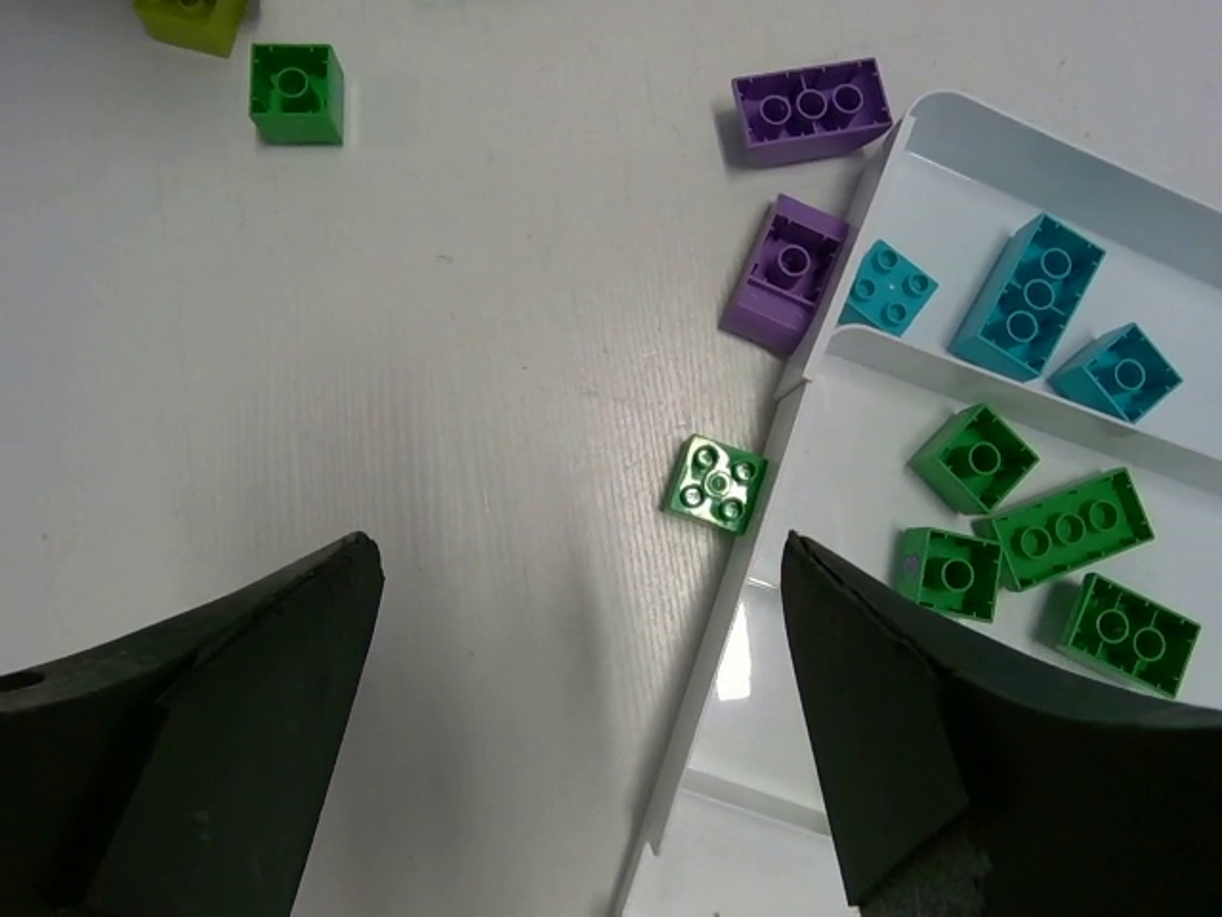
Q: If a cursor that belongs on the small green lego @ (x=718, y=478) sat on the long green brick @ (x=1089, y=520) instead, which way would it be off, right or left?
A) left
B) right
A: B)
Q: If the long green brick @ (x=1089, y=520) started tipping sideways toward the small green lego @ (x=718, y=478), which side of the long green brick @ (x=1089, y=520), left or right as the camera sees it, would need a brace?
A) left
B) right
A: A)
